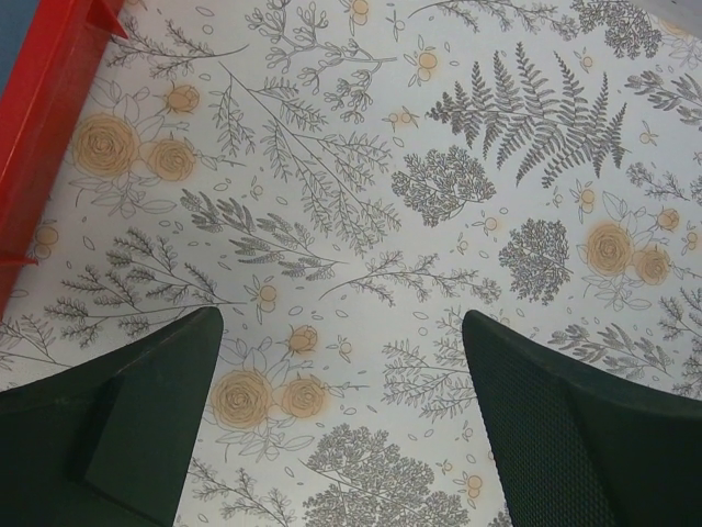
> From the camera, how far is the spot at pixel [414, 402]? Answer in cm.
30.0
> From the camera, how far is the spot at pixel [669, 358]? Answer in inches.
13.1
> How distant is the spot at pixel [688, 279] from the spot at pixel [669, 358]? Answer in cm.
6.4
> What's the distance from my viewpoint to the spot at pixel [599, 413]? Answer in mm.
70
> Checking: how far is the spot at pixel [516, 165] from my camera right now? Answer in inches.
12.1
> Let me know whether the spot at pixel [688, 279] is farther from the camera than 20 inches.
no
